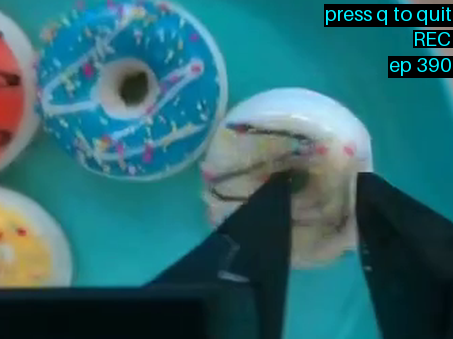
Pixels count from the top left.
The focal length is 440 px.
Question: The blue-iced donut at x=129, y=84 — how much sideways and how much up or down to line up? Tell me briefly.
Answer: Shift 5.3 centimeters left and 2.3 centimeters up.

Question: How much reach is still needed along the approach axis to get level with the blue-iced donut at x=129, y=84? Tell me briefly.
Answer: 1.8 centimeters from the fingertips.

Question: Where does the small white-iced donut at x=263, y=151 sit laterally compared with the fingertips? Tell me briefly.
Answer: 1.7 centimeters left to line up with the small white-iced donut at x=263, y=151.

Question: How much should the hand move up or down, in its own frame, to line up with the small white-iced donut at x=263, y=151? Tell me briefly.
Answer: Target offset 1.2 centimeters up.

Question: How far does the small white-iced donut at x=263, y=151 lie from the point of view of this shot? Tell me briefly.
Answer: The small white-iced donut at x=263, y=151 sits about 10.5 centimeters away.

